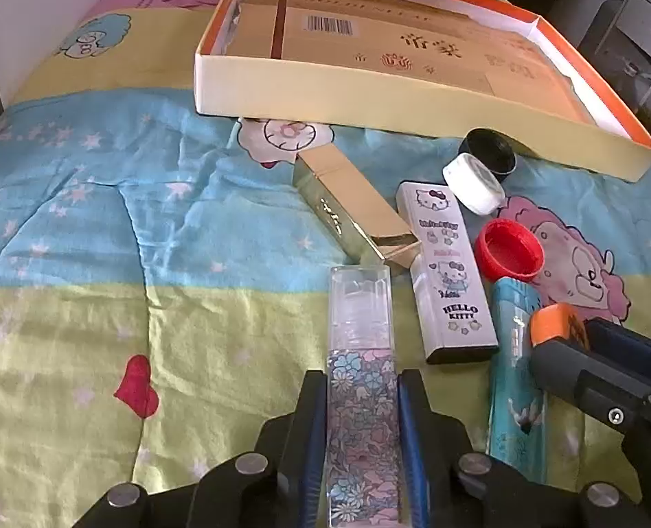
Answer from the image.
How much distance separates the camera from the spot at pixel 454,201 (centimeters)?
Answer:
17.1
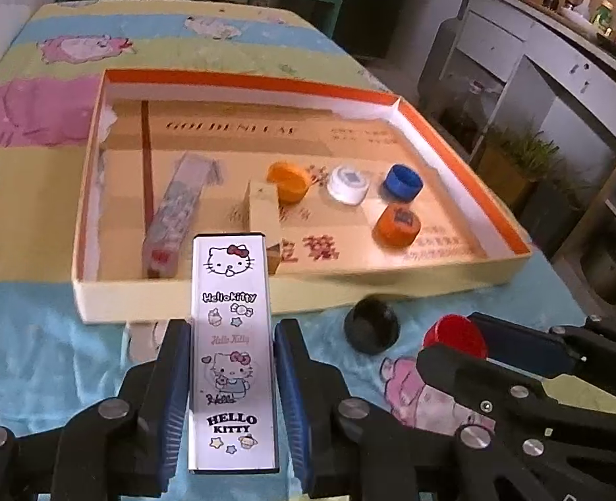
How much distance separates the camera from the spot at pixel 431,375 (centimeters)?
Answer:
15.6
